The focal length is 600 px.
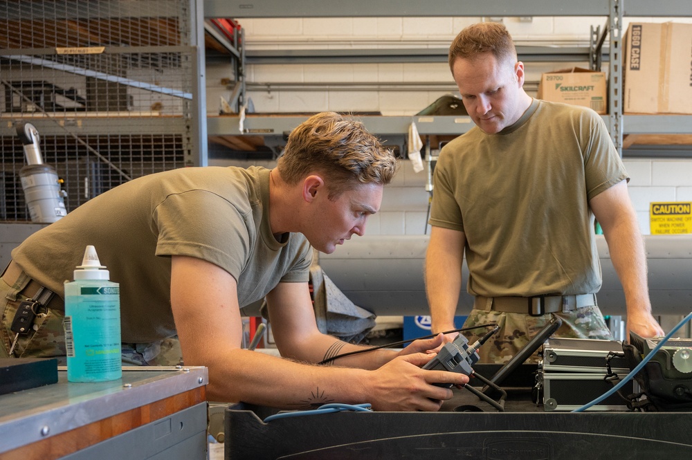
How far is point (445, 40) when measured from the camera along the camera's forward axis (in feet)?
12.3

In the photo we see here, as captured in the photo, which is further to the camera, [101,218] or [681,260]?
[681,260]

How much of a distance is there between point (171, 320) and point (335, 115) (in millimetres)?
482

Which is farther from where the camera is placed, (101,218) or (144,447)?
(101,218)

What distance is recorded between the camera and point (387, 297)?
86.6 inches

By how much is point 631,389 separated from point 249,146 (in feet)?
9.68

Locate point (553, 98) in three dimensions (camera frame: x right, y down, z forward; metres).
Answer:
(0.95, -0.60, 2.71)

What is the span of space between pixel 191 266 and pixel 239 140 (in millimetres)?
2466

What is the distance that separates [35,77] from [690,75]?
3059mm

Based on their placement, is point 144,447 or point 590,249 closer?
point 144,447

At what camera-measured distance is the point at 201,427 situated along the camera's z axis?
655 millimetres

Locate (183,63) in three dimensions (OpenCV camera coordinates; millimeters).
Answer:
(-683, -699, 2498)

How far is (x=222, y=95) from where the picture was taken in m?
3.75

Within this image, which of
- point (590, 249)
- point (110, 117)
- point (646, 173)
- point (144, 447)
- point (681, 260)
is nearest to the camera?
point (144, 447)

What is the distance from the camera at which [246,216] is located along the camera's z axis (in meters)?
0.98

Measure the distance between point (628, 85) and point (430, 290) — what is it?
179 cm

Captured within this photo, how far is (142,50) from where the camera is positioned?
240cm

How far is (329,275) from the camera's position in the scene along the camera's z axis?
218 cm

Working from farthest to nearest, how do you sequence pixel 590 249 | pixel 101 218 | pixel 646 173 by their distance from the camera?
pixel 646 173, pixel 590 249, pixel 101 218

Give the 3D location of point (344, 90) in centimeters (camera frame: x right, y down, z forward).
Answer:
(-1, -89, 378)

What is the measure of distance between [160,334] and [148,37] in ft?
7.54

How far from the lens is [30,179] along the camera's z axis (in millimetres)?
2227

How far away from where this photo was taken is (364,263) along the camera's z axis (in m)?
2.18
